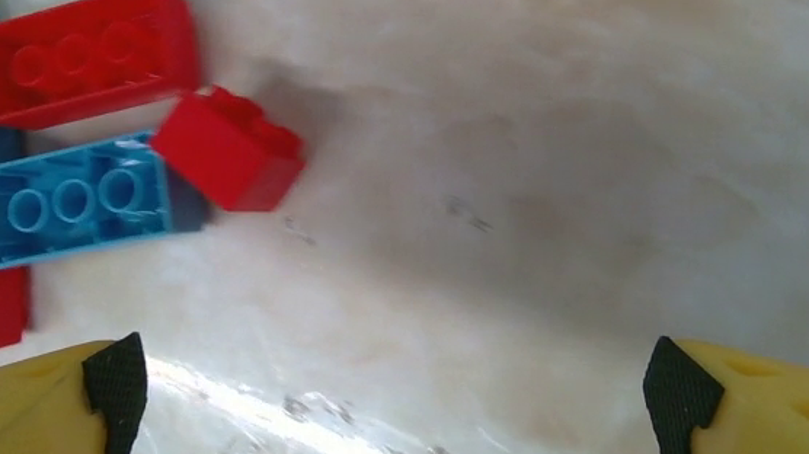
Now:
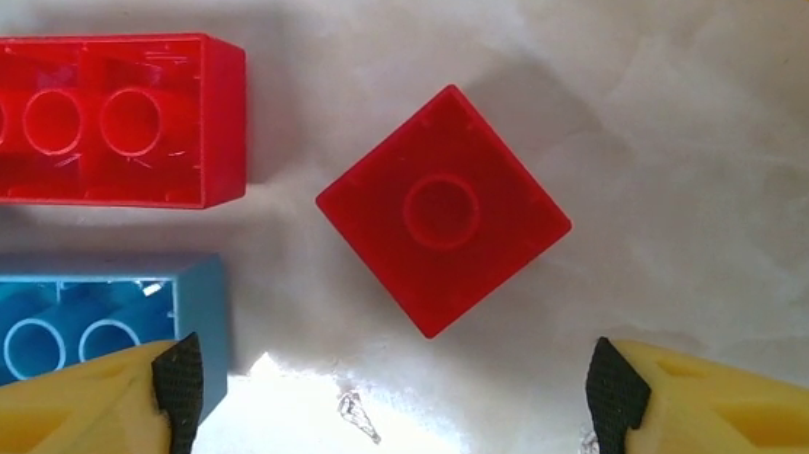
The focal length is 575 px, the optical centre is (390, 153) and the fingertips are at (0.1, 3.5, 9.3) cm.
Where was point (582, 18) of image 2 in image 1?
out of view
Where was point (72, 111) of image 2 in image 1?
[82, 46]
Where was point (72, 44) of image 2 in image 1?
[76, 6]
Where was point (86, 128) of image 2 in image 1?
[92, 54]
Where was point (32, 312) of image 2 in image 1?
[70, 175]
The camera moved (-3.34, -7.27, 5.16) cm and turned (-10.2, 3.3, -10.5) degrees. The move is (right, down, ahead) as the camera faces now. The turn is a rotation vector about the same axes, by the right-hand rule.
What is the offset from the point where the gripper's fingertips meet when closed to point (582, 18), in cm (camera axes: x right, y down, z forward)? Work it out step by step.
Same point in image 1: out of view, so can't triangulate
Estimated depth ≈ 11.6 cm
Right of the camera = (x - centre x) · depth / focal length = (582 - 390) · 11.6 / 575 = 3.9 cm
Down from the camera = (y - centre y) · depth / focal length = (18 - 153) · 11.6 / 575 = -2.7 cm
Offset = (right, down, depth) - fingertips = (3.9, -2.7, 11.6) - (0.1, 3.5, 9.3) = (3.8, -6.2, 2.3) cm
Would the fingertips close on that exact spot? no
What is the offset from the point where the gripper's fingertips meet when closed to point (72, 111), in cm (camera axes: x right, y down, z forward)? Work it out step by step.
Same point in image 1: (82, 46)
Lens distortion: small
With the camera's turn undone = (82, 46) rotated by (10.2, -3.3, 10.5) degrees = (55, -134)
Disparity in y = -134 - 111 = -245 px
Pixels from centre = -134 - 153 = -287 px
Depth = (focal length · move down - pixels from centre · move ahead) / disparity = (575 · (-7.27) - (-287) · 5.16) / (-245) = (-4180.25 - (-1480.92)) / (-245) = -2699.33 / (-245) = 11.0 cm
Right of the camera = (x - centre x) · depth / focal length = (72 - 390) · 11.0 / 575 = -6.1 cm
Down from the camera = (y - centre y) · depth / focal length = (111 - 153) · 11.0 / 575 = -0.8 cm
Offset = (right, down, depth) - fingertips = (-6.1, -0.8, 11.0) - (0.1, 3.5, 9.3) = (-6.2, -4.3, 1.7) cm
Would the fingertips close on that exact spot? no
